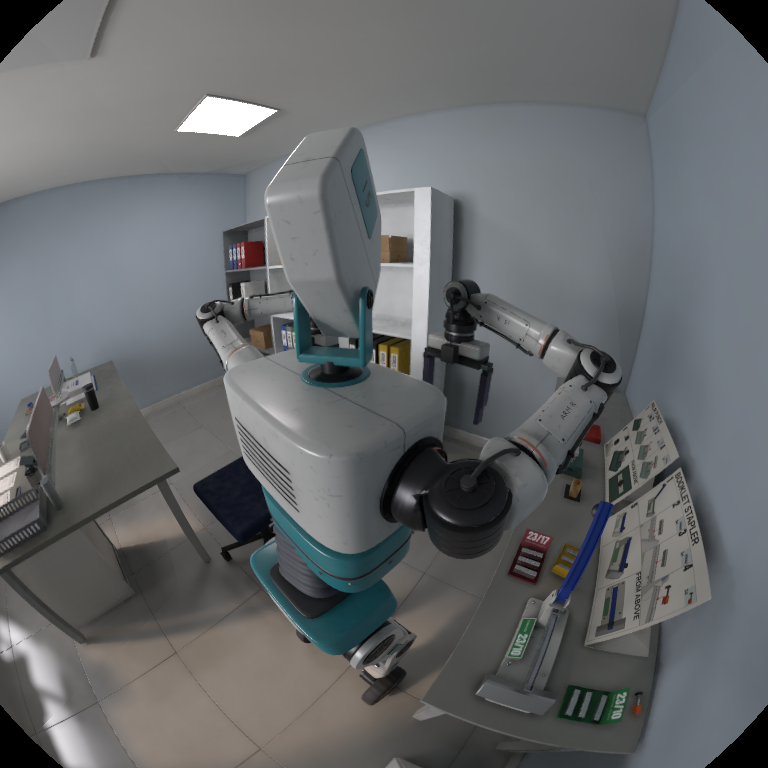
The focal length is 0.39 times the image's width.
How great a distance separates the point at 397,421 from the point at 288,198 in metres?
0.254

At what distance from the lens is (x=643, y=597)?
0.343 meters

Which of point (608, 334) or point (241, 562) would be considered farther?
point (608, 334)

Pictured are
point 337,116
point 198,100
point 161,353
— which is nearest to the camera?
point 198,100

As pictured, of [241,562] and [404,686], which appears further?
[241,562]

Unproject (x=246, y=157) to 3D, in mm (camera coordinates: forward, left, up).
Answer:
(2289, 1433, 2360)

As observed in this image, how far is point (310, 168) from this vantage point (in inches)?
9.69

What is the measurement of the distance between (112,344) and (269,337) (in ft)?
5.893

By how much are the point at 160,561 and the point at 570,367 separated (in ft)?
6.860

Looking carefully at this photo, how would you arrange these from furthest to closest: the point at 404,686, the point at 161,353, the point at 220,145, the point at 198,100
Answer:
the point at 161,353 → the point at 220,145 → the point at 198,100 → the point at 404,686

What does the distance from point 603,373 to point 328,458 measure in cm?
40.0

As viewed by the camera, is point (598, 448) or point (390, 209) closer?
point (598, 448)

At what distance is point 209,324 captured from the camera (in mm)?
679

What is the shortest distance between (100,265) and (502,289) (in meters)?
3.620

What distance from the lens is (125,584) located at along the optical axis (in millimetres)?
917

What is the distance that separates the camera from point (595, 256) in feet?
4.664

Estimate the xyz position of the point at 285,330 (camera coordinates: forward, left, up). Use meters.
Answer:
(2.770, 0.949, 0.515)

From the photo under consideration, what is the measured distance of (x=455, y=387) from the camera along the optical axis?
2.342 m

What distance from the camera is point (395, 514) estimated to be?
309mm

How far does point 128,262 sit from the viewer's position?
2.111m

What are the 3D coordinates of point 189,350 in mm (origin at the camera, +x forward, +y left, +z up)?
(3015, 2279, 393)

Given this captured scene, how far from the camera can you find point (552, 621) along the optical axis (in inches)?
15.85

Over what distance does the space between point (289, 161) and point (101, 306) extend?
325.1 centimetres
